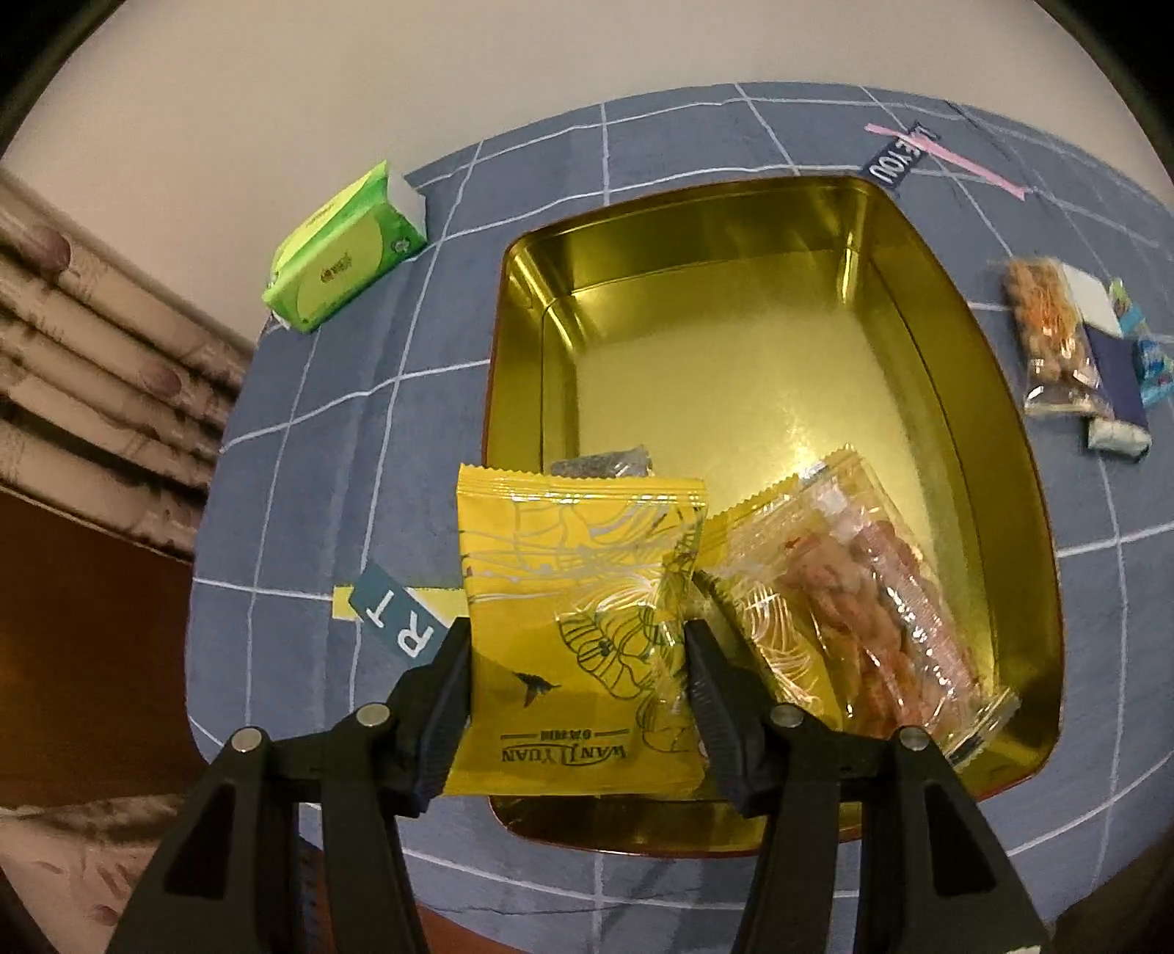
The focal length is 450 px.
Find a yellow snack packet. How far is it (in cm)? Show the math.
Position in the image: (577, 571)
Edges: (473, 630), (682, 638)
Apparent size = √((682 - 473)² + (638 - 630)²) = 209 px
Actual size ≈ 5.0 cm
Distance from the camera = focal length · actual size / apparent size = 450 · 5.0 / 209 = 10.8 cm
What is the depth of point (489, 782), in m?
0.094
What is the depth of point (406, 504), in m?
0.213
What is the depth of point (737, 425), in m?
0.169
